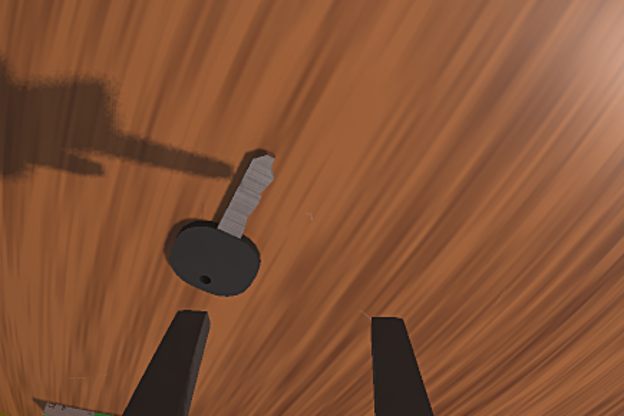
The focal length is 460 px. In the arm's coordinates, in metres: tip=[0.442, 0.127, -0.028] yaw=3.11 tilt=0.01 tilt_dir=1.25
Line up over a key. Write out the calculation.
Key: pixel (224, 240)
Spot straight below the gripper: (303, 201)
Gap right in the picture ≈ -0.024 m
Gap up in the picture ≈ -0.013 m
Picture right, in the arm's axes = (cos(yaw), sin(yaw)) = (cos(3.11), sin(3.11)) = (-1.000, 0.032)
Picture up, in the arm's axes = (-sin(yaw), cos(yaw)) = (-0.032, -1.000)
Move = gap right · picture right + gap up · picture up = -0.024 · (-1.000, 0.032) + (-0.013) · (-0.032, -1.000) = (0.024, 0.012) m
New position = tip + move = (0.442, 0.127) + (0.024, 0.012) = (0.466, 0.139) m
Distance to move = √(0.024² + 0.012²) = 0.027 m
Lined up to begin with (within 0.02 m)? 0.027 ≥ 0.02, so no
